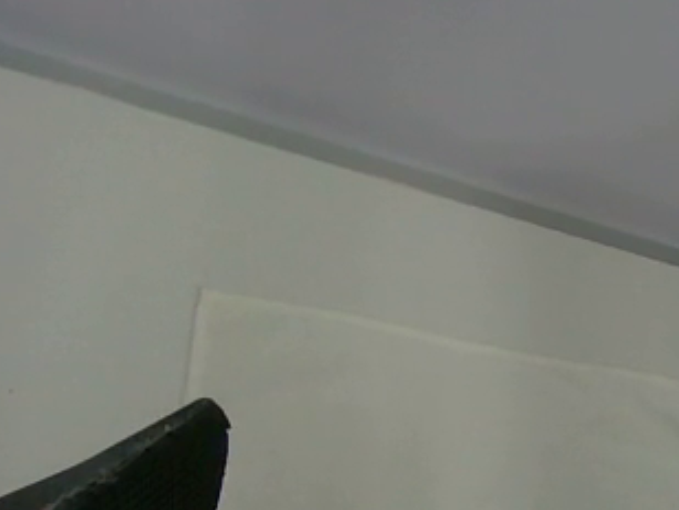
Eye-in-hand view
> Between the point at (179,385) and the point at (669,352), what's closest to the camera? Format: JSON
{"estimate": "point at (179,385)"}
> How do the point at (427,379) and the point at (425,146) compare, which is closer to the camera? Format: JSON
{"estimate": "point at (427,379)"}
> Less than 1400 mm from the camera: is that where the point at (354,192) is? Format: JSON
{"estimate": true}
